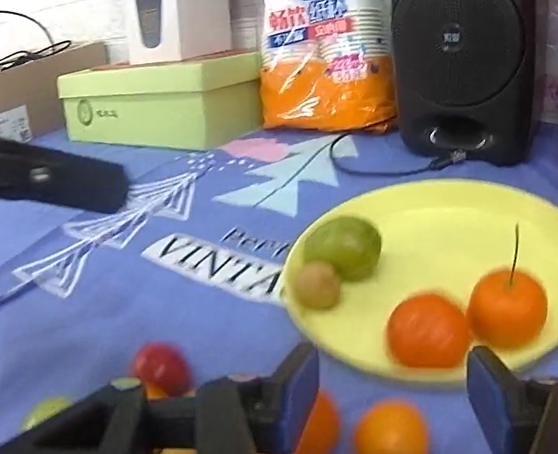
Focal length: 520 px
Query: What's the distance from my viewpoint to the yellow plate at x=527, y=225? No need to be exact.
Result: About 13 inches
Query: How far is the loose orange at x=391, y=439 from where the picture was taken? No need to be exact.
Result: About 7 inches
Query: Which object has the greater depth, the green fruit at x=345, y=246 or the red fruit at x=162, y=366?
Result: The green fruit
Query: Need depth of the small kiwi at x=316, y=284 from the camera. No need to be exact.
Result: About 12 inches
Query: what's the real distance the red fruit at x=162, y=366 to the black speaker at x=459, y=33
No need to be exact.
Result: About 13 inches
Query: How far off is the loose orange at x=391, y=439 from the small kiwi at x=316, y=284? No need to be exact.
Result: About 5 inches
